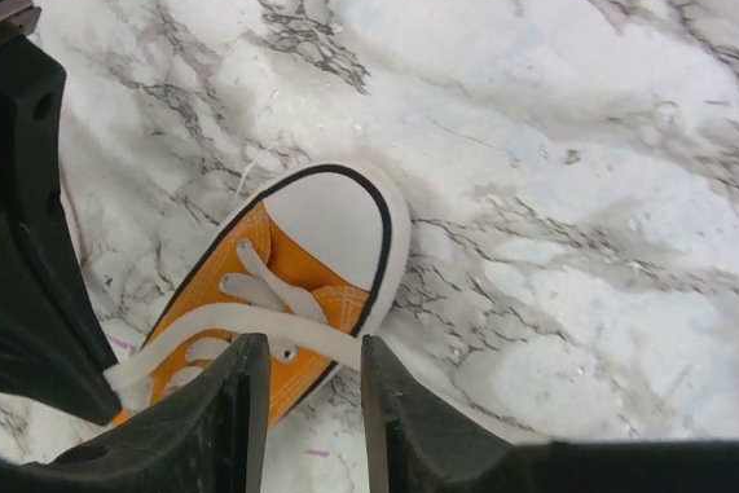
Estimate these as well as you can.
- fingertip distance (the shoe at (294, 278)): 9.0 cm
